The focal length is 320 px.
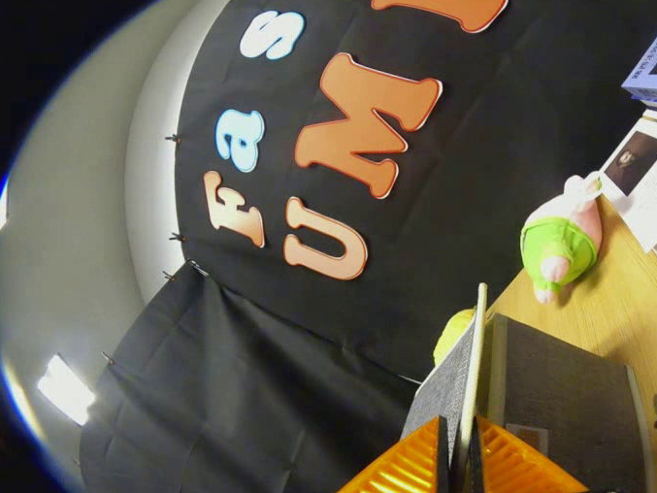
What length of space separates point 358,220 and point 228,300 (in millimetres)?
775

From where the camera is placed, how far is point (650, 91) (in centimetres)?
19.3

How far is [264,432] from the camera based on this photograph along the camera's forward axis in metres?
0.95

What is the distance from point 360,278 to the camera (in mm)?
960

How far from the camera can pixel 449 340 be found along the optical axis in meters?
0.56

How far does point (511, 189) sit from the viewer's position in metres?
0.59

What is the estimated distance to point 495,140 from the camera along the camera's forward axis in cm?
56.5

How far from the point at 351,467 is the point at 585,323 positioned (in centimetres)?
97.6

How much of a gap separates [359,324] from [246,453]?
0.71m

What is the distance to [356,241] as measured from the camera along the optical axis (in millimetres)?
892

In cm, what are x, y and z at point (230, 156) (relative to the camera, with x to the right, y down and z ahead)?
(-35.0, -33.7, 99.3)

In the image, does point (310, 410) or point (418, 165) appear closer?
point (418, 165)

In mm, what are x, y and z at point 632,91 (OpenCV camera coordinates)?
(389, -297, 251)

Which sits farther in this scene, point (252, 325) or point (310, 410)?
point (252, 325)

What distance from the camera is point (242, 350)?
1.17 m

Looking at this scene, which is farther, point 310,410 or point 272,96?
point 310,410

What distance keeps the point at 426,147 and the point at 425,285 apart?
1.423ft
